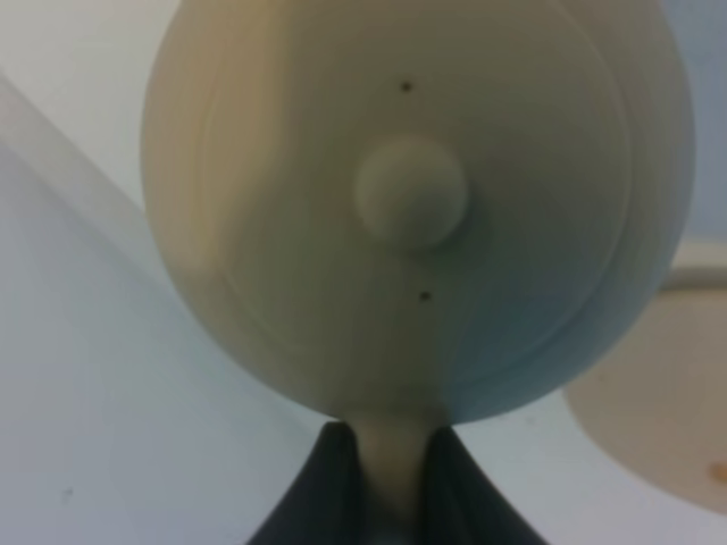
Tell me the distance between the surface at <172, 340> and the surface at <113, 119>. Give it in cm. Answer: About 10.6 cm, straight-line.
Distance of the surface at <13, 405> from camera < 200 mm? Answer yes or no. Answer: no
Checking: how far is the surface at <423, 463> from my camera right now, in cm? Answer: Roughly 10.7 cm.
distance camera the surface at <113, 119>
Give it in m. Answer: Approximately 0.264 m.
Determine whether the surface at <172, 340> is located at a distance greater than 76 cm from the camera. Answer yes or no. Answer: no
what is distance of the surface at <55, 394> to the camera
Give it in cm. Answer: Somewhere near 30.5 cm.
